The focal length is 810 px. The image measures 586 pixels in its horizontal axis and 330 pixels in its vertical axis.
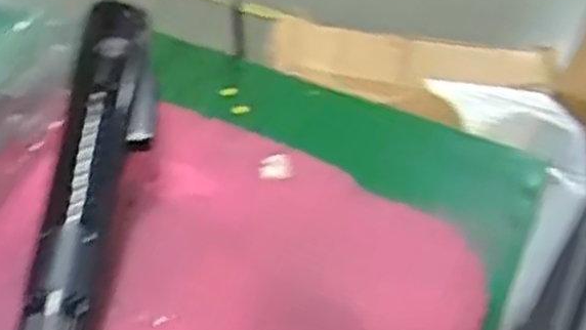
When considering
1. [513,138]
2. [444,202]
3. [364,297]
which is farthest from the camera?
[513,138]

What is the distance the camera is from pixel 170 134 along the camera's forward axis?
479 mm

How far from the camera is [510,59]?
1.531 metres

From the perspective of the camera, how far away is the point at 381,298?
1.344 feet

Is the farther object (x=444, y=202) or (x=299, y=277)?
(x=444, y=202)

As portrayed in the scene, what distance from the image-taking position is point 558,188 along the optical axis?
2.858ft

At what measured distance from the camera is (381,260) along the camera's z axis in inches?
16.78

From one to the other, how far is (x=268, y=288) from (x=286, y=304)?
0.014 metres

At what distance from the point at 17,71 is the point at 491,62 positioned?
124.5 cm

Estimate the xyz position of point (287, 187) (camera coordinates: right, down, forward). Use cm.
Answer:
(-0.3, 1.3, 46.0)

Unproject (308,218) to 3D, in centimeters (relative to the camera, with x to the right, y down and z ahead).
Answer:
(0.8, 3.0, 44.4)

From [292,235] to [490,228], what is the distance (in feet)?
0.398

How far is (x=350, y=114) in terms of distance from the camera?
0.529 meters

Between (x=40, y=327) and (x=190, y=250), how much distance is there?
4.05 inches

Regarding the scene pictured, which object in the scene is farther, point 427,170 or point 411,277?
point 427,170

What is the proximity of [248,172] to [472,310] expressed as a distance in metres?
0.146

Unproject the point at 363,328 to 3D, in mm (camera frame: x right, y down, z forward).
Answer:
(35, 81, 395)

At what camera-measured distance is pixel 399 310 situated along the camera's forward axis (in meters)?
0.406

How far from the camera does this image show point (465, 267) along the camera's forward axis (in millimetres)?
429

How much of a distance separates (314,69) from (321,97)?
937mm

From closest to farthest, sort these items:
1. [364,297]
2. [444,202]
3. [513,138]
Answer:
1. [364,297]
2. [444,202]
3. [513,138]

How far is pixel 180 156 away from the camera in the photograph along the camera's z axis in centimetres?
46.7
